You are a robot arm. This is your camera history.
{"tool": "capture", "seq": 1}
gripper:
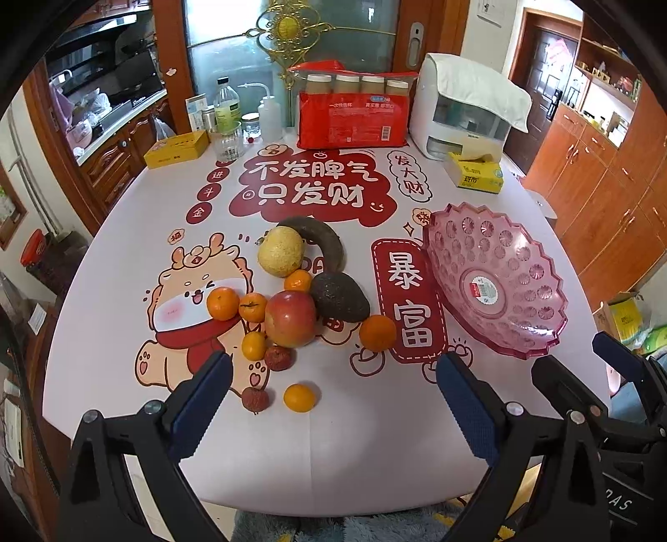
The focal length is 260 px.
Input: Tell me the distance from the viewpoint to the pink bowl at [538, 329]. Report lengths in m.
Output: 0.288 m
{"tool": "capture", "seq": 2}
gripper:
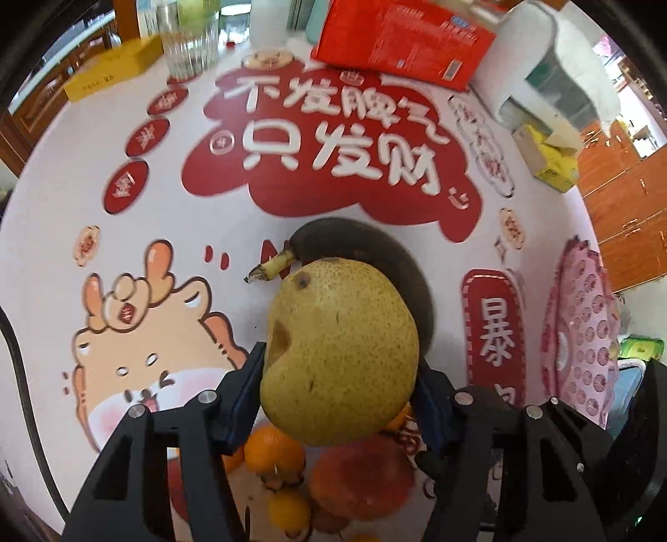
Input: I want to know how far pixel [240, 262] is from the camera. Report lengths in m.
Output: 0.182 m
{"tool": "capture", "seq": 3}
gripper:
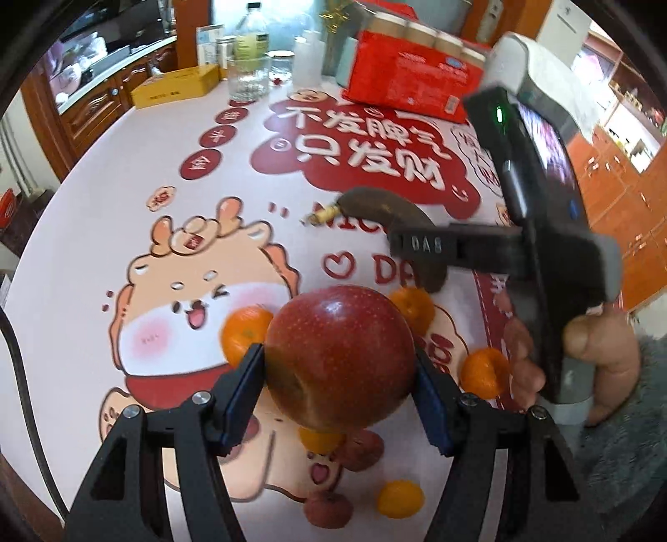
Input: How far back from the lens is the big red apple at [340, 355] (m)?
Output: 0.087 m
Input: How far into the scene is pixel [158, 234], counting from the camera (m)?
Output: 0.212 m
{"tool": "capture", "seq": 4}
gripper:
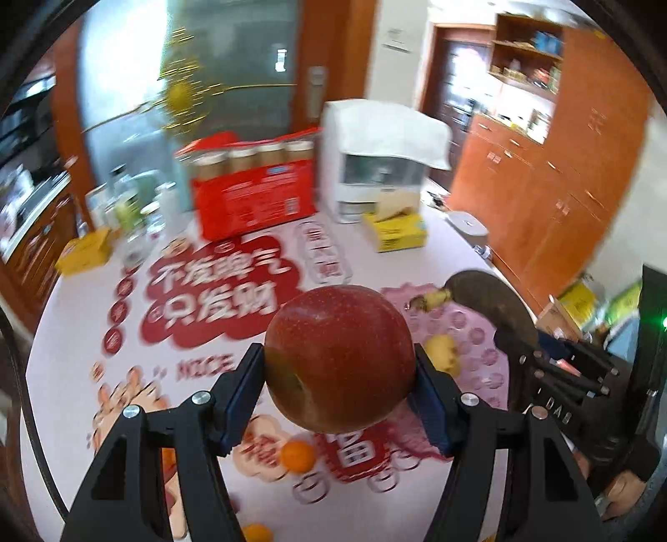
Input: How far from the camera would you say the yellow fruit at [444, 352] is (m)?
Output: 0.326 m
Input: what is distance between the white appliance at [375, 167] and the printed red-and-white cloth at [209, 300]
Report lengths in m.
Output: 0.453 m
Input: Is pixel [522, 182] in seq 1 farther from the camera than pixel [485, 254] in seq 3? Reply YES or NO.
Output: YES
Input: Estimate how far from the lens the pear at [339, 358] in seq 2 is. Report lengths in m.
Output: 0.072 m
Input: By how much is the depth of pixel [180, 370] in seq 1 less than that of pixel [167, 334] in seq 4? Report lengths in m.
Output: 0.080 m
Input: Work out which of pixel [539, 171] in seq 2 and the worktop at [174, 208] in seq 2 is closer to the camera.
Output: the worktop at [174, 208] in seq 2
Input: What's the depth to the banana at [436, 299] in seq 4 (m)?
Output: 0.172 m
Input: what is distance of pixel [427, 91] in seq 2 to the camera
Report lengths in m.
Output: 0.306 m
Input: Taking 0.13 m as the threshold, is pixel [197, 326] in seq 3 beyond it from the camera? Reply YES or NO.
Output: YES
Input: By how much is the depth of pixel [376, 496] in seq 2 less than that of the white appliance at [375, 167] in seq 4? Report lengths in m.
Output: 0.435 m
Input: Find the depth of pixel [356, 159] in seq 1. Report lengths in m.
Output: 0.565 m
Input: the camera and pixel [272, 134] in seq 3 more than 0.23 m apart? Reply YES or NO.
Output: YES
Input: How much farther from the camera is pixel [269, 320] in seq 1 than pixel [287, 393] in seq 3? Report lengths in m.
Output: 0.189 m
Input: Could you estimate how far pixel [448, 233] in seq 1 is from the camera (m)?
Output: 0.380 m
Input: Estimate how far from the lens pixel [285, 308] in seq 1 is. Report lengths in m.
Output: 0.279 m
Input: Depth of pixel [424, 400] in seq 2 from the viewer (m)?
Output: 0.081 m
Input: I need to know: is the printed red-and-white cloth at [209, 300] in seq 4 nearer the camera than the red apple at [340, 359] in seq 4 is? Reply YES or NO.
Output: NO
